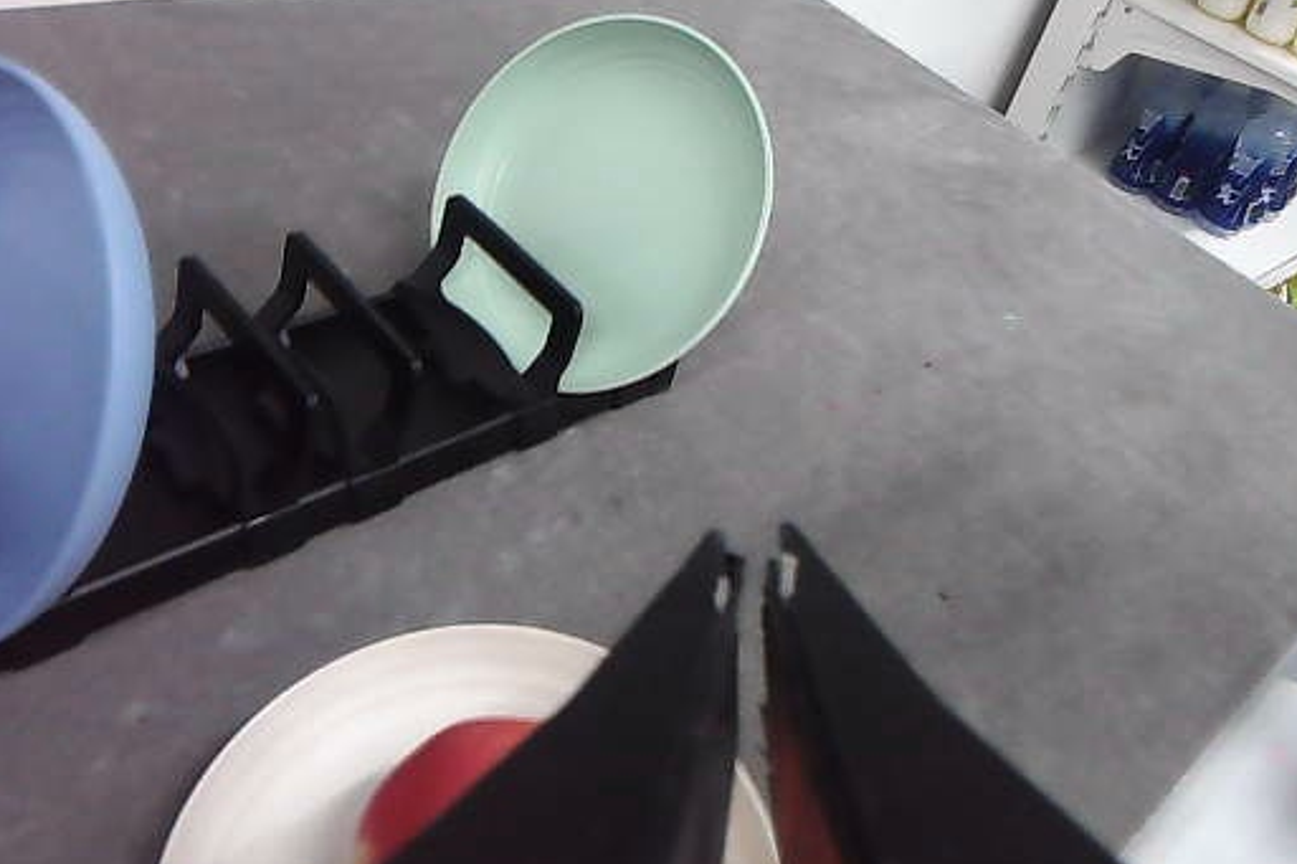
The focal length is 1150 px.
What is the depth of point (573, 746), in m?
0.082
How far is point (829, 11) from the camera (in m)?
1.166
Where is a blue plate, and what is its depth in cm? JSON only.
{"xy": [29, 274], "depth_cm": 41.5}
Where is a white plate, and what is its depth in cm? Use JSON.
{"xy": [272, 814], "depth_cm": 39.0}
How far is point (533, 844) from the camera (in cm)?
7.1
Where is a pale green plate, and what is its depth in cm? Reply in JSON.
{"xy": [614, 148], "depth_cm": 62.3}
